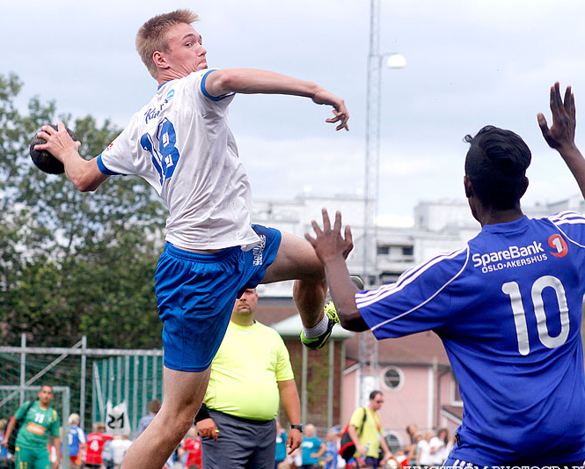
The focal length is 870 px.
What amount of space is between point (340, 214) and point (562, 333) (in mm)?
921

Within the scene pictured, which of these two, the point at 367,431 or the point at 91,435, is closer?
the point at 367,431

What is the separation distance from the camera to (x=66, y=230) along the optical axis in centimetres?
3763

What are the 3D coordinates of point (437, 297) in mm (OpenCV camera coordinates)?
(520, 227, 3098)

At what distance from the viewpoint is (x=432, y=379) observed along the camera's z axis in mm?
41262

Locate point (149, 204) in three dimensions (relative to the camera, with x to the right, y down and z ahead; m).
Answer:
(-6.09, -1.27, 36.85)

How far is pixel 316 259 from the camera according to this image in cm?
450

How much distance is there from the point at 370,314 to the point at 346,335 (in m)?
32.2

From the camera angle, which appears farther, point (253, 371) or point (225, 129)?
point (253, 371)

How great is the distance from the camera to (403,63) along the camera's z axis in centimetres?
878

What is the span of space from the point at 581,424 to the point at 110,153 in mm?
2594

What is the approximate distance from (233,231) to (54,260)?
113 feet

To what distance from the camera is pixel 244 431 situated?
594 centimetres

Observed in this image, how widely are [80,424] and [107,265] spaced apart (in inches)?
588

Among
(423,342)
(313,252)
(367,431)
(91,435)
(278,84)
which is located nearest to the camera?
(278,84)

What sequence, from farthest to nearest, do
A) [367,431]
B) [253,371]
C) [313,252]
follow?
[367,431], [253,371], [313,252]

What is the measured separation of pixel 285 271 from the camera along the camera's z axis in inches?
176

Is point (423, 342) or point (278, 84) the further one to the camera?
point (423, 342)

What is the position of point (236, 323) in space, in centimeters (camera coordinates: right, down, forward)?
(-42, 67, 651)

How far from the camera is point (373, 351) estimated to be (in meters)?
28.4

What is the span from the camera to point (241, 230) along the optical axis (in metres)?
4.21

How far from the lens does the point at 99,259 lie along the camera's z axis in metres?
37.5

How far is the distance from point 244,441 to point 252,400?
29 cm
